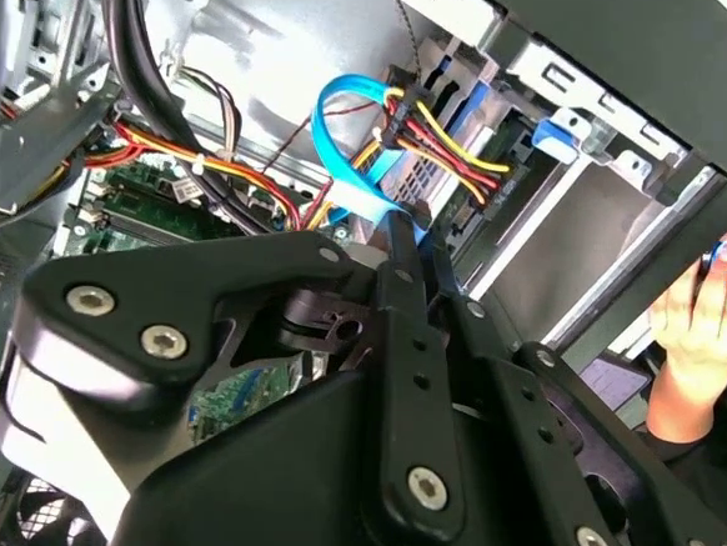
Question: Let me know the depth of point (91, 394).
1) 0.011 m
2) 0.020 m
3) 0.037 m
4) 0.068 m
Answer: 4

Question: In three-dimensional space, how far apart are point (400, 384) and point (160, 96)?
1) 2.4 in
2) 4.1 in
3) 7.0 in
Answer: 3

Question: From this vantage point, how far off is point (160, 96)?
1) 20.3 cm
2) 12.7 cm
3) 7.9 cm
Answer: 1

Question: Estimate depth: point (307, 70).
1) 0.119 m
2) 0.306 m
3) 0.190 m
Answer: 2

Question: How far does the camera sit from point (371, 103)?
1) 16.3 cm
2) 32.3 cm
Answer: 2

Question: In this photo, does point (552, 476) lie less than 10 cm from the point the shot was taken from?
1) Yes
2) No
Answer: 1

